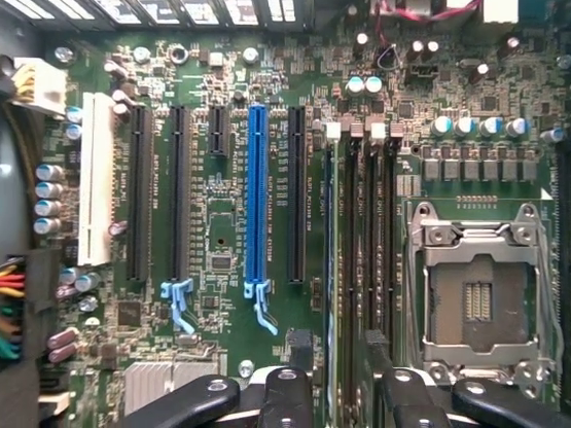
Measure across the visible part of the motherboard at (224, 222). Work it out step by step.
Physical size ~ 27.2 cm
Opposite edges: (36, 224), (558, 221)
Size in the image = sqrt((558 - 36)**2 + (224 - 221)**2) = 522 px
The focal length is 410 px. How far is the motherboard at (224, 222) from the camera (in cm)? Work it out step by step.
Depth = focal length * physical size / size in the image = 410 * 27.2 / 522 = 21.4 cm
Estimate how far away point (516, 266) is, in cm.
21.2
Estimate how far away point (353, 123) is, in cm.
19.7
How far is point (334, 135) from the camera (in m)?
0.197
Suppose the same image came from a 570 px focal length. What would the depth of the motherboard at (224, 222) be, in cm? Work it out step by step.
Depth = focal length * physical size / size in the image = 570 * 27.2 / 522 = 29.7 cm
